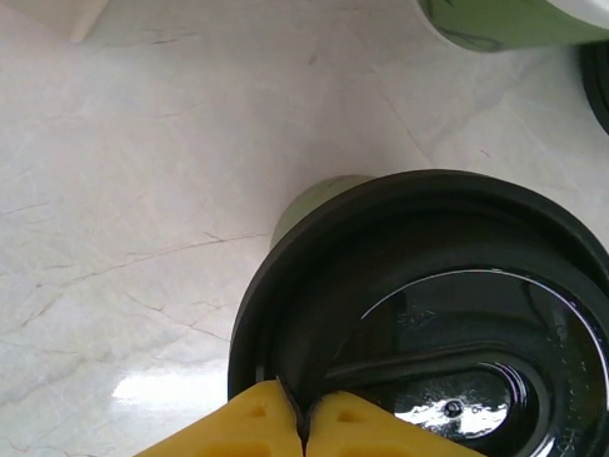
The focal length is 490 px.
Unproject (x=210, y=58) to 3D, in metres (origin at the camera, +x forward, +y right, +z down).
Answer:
(0.189, -0.036, -0.066)

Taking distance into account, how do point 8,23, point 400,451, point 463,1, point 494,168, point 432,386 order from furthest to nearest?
point 494,168
point 8,23
point 463,1
point 432,386
point 400,451

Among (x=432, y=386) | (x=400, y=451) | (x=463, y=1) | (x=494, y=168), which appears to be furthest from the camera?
(x=494, y=168)

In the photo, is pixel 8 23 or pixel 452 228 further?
pixel 8 23

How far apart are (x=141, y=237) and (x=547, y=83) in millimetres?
180

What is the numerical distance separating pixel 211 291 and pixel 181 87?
0.08 m

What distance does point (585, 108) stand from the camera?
209 millimetres

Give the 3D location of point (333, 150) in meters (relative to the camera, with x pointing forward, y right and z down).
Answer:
(0.201, 0.012, -0.032)

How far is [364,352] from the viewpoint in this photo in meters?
0.09

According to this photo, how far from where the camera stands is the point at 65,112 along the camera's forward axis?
18.8 centimetres

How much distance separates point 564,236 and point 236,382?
0.237ft

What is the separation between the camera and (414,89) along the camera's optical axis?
200mm

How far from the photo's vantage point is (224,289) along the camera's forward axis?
209 mm

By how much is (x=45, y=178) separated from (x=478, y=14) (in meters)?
0.17

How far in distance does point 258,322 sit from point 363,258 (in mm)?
25

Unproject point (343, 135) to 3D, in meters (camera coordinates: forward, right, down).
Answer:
(0.201, 0.016, -0.038)

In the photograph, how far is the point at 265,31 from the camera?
18.9cm

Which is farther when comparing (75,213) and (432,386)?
(75,213)

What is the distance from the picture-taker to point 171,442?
0.07 meters

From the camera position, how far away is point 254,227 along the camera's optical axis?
204 mm

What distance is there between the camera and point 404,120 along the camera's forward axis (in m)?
0.20

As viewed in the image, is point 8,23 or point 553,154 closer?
point 8,23

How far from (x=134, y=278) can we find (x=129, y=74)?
0.267 feet
